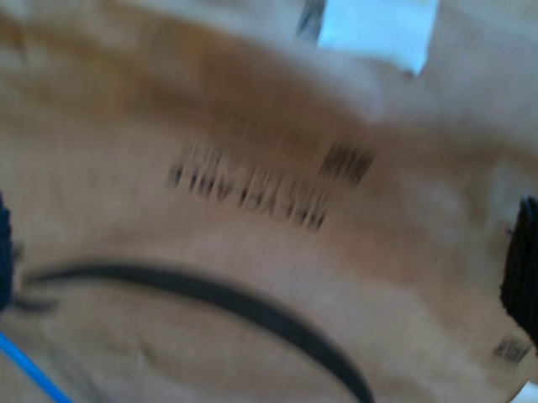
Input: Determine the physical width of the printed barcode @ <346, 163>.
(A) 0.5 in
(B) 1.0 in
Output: (B)
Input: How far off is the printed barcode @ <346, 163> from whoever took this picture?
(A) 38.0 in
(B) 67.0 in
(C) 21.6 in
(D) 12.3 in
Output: (D)
